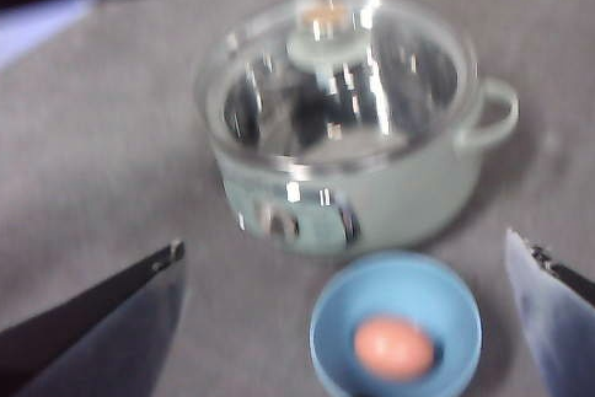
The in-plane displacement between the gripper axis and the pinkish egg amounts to 0.03 metres right and 0.20 metres down.
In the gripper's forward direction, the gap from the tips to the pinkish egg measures 0.20 metres.
